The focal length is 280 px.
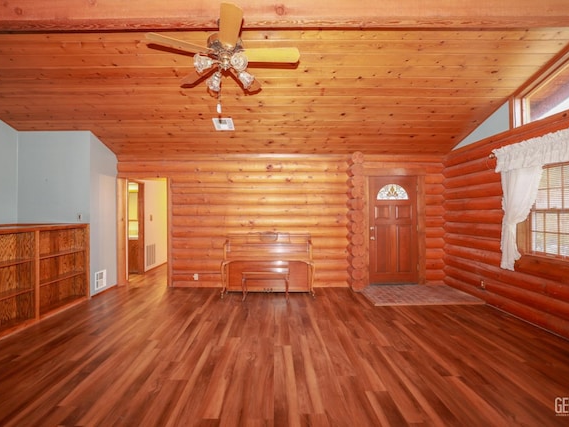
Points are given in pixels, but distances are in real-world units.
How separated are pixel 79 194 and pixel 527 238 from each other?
7525 millimetres

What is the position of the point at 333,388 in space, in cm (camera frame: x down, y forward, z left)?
(157, 253, -43)

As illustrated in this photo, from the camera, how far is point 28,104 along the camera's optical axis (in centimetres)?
437

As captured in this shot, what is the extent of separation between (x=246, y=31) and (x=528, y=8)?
2.81 metres

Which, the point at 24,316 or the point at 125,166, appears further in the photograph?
the point at 125,166

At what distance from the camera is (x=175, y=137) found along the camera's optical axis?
533cm

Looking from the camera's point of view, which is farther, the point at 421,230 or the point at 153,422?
the point at 421,230

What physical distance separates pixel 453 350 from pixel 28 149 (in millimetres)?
7510

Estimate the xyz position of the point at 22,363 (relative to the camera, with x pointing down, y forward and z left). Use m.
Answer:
(1.59, 2.85, 2.78)

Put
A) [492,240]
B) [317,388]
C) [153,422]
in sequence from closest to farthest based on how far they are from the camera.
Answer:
1. [153,422]
2. [317,388]
3. [492,240]

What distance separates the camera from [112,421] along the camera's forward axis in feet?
6.82

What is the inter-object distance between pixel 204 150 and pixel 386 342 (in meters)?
4.74

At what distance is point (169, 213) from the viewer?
5.92 m

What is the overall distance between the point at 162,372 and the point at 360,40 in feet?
14.2

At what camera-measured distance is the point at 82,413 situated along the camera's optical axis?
7.06ft

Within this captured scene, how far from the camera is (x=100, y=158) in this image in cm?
537

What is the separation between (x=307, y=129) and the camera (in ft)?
17.0

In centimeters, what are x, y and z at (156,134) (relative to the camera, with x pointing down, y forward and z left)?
(-150, 520, 243)

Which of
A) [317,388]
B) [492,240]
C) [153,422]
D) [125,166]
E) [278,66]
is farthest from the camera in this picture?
[125,166]

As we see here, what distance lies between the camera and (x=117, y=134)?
17.0 feet

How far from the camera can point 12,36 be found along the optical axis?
327cm

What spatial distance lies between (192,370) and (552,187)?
5091 mm

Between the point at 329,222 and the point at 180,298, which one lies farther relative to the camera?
the point at 329,222
